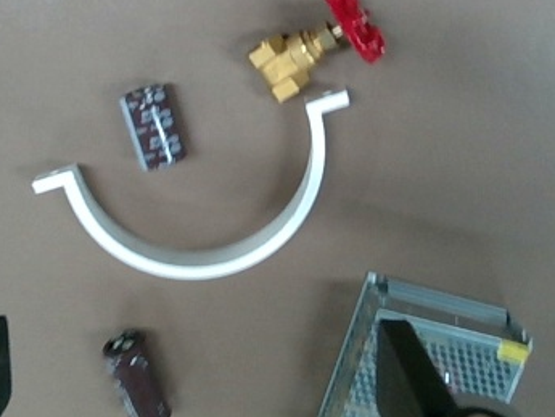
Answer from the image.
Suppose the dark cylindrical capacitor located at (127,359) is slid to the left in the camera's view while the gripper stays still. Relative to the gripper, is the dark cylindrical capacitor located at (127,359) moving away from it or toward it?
away from it
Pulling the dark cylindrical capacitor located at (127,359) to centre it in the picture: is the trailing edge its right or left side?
left
